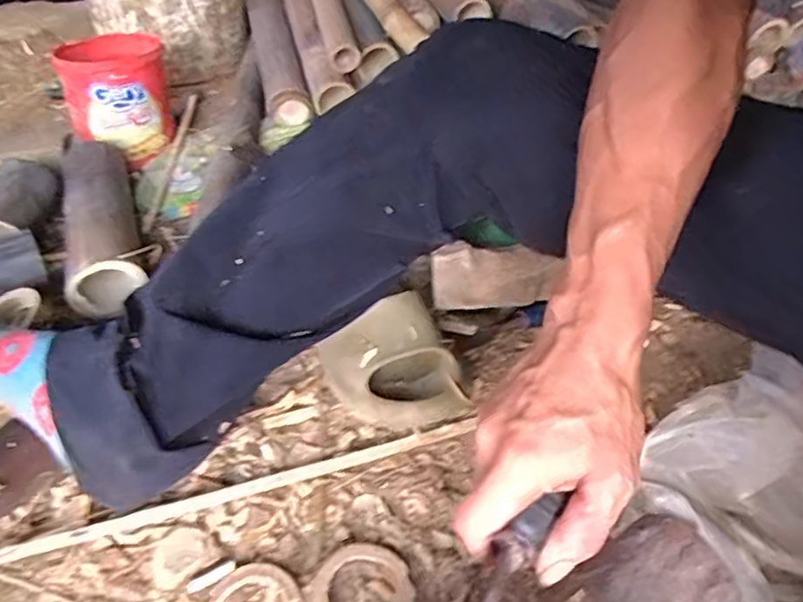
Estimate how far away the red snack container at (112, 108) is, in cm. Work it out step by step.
Endpoints: (135, 32), (135, 168)
Actual span: about 19.2 cm
Span in the image = 168 - 32 = 136 px
Focal length: about 620 px
Distance from the camera = focal length * actual span / span in the image = 620 * 19.2 / 136 = 87.5 cm
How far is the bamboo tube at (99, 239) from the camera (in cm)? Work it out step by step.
Endpoints: (102, 142), (105, 317)
Actual span: about 20.2 cm
Span in the image = sqrt((105 - 102)^2 + (317 - 142)^2) = 175 px
Distance from the camera = focal length * actual span / span in the image = 620 * 20.2 / 175 = 71.6 cm
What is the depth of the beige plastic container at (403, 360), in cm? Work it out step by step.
Endpoints: (378, 301), (446, 422)
Actual span: about 11.6 cm
Span in the image = sqrt((446 - 378)^2 + (422 - 301)^2) = 139 px
Distance from the camera = focal length * actual span / span in the image = 620 * 11.6 / 139 = 51.7 cm
